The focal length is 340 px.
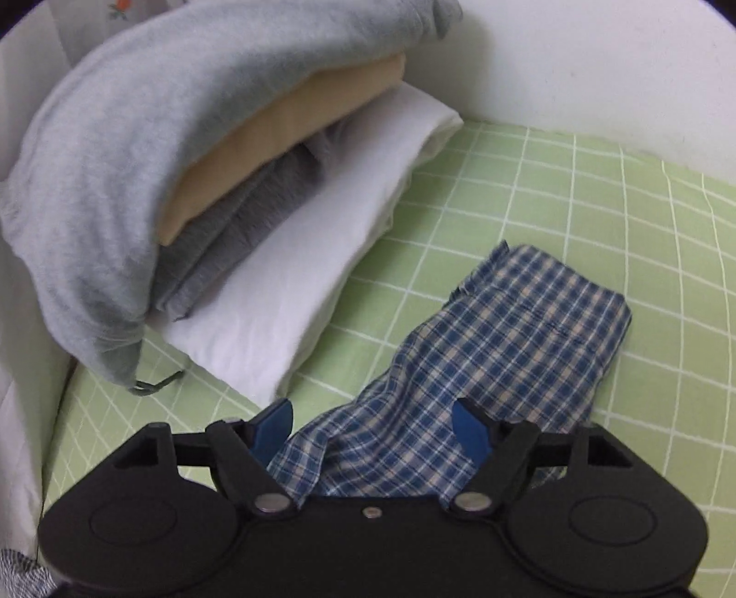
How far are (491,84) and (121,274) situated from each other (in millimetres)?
317

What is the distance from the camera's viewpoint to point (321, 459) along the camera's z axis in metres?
0.175

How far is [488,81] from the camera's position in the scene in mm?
247

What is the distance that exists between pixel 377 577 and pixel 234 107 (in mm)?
141

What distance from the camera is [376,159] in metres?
0.185

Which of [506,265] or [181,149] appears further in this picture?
[506,265]

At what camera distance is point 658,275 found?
17.1cm

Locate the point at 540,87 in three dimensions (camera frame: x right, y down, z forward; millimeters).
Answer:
(142, -203, 227)

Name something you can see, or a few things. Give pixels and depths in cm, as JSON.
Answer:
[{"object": "mat", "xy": [598, 221], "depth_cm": 20.3}, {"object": "white wall", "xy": [574, 60], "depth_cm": 18.7}]

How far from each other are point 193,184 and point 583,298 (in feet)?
0.684

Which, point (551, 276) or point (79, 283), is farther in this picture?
point (551, 276)

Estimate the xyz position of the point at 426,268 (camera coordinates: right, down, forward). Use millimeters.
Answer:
(32, -34, 221)

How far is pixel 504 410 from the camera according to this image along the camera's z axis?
164 mm

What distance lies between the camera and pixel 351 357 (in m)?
0.205

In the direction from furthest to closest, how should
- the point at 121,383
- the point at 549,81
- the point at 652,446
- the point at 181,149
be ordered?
the point at 549,81, the point at 121,383, the point at 652,446, the point at 181,149

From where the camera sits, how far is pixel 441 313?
19.8cm

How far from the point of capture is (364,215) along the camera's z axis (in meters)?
0.181

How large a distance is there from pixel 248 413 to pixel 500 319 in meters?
0.164
